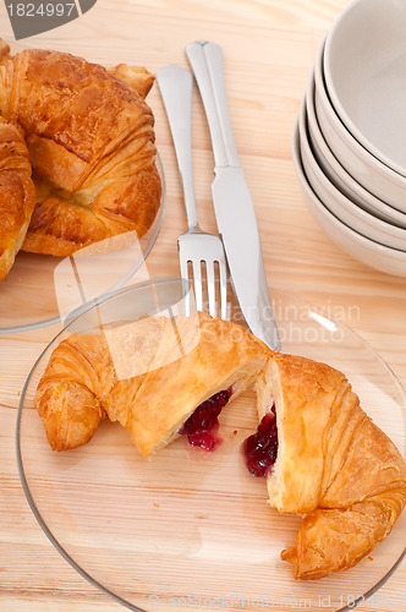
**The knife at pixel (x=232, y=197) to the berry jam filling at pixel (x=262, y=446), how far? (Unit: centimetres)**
16.0 cm

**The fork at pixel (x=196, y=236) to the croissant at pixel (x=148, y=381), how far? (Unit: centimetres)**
10.6 cm

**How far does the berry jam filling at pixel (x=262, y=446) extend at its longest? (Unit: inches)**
1.5 in

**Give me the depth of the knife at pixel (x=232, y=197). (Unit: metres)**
0.612 m

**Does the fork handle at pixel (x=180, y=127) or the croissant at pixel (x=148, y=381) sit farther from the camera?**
The fork handle

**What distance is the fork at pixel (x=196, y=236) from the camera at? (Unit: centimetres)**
59.5 cm

